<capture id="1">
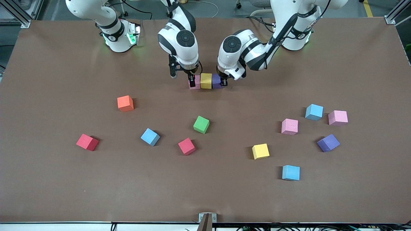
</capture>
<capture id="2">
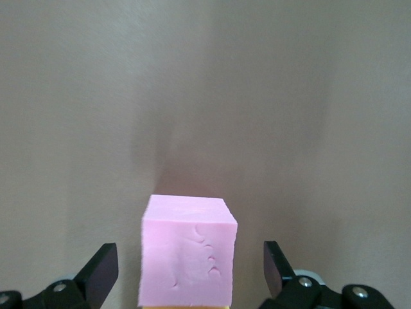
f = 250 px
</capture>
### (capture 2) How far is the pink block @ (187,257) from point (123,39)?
about 17.2 cm

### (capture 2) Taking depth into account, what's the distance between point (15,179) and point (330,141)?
about 27.3 cm

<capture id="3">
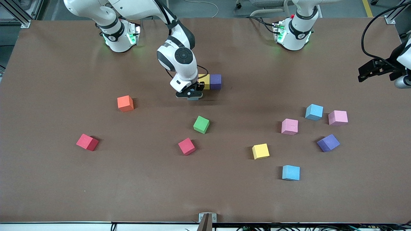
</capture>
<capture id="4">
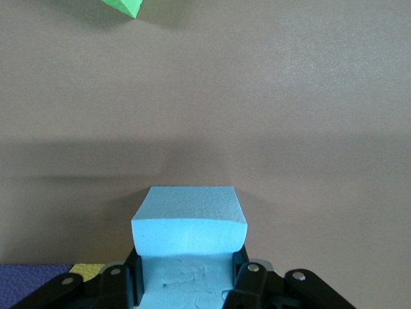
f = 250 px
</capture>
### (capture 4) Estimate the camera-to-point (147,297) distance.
about 12.5 cm

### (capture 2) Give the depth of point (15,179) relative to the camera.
about 20.1 cm

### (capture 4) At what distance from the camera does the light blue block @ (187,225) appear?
about 12.1 cm

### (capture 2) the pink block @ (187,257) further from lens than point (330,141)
no

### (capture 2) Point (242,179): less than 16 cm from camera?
no

